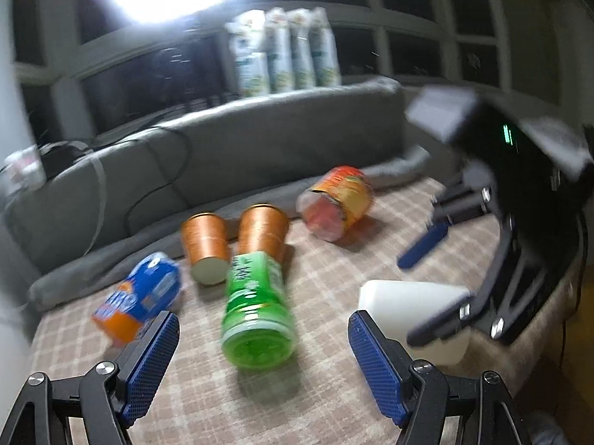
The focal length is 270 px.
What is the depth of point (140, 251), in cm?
39.9
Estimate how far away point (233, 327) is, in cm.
21.2
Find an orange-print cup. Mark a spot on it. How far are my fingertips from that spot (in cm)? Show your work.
Where the fingertips would meet: pixel (263, 312), depth ≈ 13.1 cm
Orange-print cup: pixel (338, 203), depth ≈ 33.5 cm
Ahead = object depth − fingertip depth = 33.5 − 13.1 = 20.4 cm
Right of the fingertips ≈ 9.7 cm
Down from the fingertips ≈ -8.8 cm
Total distance = √(ahead² + right² + down²) = √(20.4² + 9.7² + (-8.8)²) = 24.2 cm
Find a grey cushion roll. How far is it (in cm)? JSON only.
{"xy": [153, 245], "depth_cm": 40.1}
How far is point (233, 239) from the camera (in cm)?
42.2
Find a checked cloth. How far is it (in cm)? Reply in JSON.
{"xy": [192, 431], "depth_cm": 18.8}
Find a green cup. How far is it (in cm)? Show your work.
Position in the image: (258, 306)
Edge pixels: (225, 315), (286, 306)
Size in the image = √((286 − 225)² + (315 − 306)²) = 62 px
Real size ≈ 5.6 cm
Distance = focal length × real size / size in the image = 270 × 5.6 / 62 = 24.4 cm
